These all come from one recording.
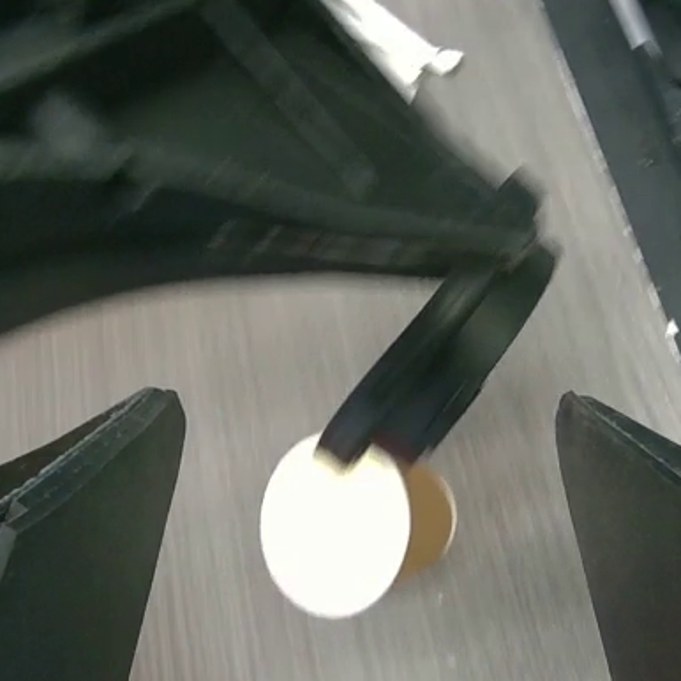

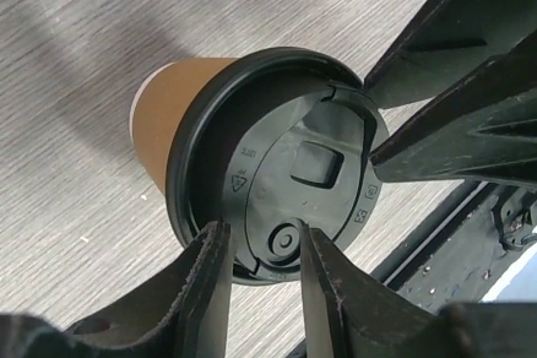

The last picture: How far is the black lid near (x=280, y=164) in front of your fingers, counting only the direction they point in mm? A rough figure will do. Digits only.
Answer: 19
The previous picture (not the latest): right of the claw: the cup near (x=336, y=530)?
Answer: no
